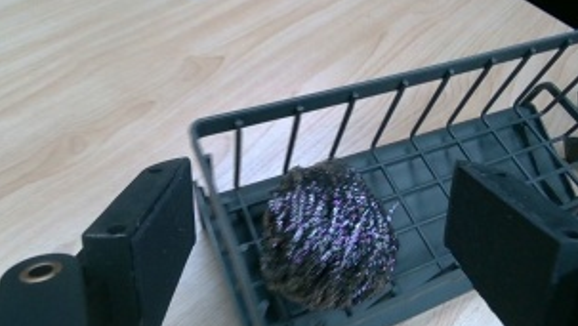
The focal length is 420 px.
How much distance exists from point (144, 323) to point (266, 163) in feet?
0.68

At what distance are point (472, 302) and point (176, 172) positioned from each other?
0.713 feet

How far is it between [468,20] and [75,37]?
0.34 meters

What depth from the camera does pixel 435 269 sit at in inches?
9.05

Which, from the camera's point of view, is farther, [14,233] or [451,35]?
[451,35]

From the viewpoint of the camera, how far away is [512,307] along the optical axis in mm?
79

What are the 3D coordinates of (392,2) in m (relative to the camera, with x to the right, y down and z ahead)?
(0.096, -0.150, 0.388)

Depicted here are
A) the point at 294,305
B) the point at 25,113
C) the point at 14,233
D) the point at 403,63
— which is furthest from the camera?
the point at 403,63

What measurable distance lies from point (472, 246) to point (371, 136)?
213mm

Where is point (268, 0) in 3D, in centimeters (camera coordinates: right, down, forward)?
(-1.9, -14.4, 36.7)

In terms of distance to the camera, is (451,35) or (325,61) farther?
(451,35)

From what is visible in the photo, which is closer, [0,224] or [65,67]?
[0,224]

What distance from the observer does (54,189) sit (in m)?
0.25

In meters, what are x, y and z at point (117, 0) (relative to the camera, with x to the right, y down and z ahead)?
(-0.144, -0.136, 0.342)

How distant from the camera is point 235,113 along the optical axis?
165 millimetres

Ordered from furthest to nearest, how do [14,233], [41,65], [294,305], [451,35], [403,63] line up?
[451,35], [403,63], [41,65], [14,233], [294,305]

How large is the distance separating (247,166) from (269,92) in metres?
0.07

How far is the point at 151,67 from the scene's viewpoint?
30.8 centimetres

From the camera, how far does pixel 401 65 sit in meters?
0.34

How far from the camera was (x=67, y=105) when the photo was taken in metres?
0.28

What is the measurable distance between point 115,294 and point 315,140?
0.755 ft

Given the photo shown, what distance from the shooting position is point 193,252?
239 millimetres

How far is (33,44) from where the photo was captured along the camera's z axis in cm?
30.6
